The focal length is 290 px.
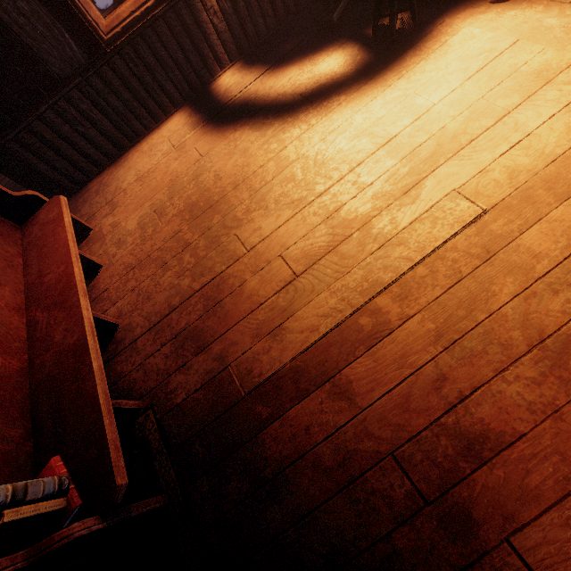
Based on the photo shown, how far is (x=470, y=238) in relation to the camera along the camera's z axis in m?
1.82

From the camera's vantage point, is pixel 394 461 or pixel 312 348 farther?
pixel 312 348

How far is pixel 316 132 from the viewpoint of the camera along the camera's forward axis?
2.69 metres

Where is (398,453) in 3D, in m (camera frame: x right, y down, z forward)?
(0.59, 0.89, 1.50)

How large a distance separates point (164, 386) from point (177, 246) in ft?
4.19

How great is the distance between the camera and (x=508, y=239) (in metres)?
1.74

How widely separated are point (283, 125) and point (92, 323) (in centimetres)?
248

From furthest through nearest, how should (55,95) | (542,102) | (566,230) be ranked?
(55,95)
(542,102)
(566,230)

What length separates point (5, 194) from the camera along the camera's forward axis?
105 inches

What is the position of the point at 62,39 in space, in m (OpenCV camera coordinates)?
(-2.23, -2.45, 2.85)

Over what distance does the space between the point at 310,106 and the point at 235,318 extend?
7.39ft

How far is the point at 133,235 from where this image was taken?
303 cm

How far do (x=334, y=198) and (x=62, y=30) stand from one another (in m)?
3.19

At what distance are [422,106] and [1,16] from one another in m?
3.81

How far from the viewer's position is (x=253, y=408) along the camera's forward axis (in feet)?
6.11

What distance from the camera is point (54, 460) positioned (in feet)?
5.06

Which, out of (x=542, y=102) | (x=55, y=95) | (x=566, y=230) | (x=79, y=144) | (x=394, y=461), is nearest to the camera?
(x=394, y=461)

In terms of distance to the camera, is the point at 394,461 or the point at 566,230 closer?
the point at 394,461

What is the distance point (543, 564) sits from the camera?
119 centimetres

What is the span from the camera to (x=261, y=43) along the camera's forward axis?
3711 millimetres

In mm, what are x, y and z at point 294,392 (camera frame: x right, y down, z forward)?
(60, 677, 1813)

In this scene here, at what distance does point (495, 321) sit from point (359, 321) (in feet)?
2.41

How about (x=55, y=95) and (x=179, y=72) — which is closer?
(x=55, y=95)
